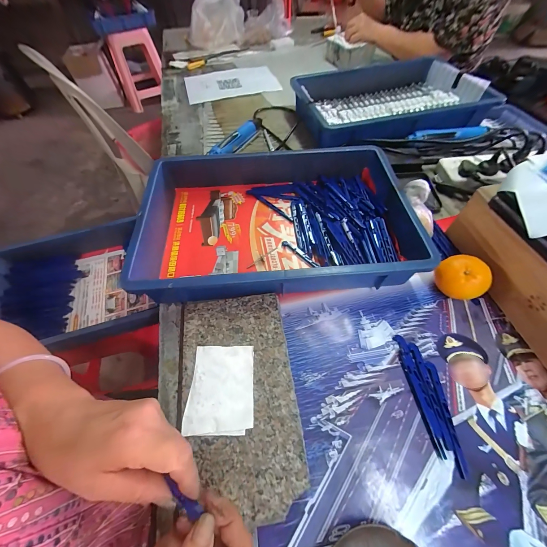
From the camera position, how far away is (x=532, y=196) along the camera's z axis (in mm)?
271

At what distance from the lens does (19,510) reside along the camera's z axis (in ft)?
0.548

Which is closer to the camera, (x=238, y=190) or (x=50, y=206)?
(x=238, y=190)

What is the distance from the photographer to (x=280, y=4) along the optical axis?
1.015m

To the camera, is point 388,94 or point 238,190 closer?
point 238,190

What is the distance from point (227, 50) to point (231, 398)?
1.281 m

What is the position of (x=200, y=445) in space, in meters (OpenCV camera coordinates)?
(-0.079, 0.186, 0.275)

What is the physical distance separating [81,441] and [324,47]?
131.1cm

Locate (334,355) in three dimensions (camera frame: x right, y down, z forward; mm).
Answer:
(84, 114, 350)

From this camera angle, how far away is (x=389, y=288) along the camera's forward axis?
407 mm

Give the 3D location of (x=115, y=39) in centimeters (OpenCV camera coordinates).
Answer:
(-110.8, -163.9, 177.8)

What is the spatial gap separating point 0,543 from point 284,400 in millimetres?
231

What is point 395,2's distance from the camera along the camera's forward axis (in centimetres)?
95.0

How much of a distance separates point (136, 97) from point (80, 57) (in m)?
0.443

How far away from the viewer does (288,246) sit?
44.9 cm

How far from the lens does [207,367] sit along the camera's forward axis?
0.317 m

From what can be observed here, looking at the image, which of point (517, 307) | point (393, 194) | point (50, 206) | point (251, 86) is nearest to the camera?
point (517, 307)

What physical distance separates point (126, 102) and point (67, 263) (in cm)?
224.9

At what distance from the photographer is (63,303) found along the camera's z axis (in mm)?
579

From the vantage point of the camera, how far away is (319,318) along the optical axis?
0.381 meters

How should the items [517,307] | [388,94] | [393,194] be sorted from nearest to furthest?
[517,307] → [393,194] → [388,94]

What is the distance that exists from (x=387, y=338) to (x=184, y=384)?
0.920ft

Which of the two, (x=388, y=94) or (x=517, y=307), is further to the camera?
(x=388, y=94)
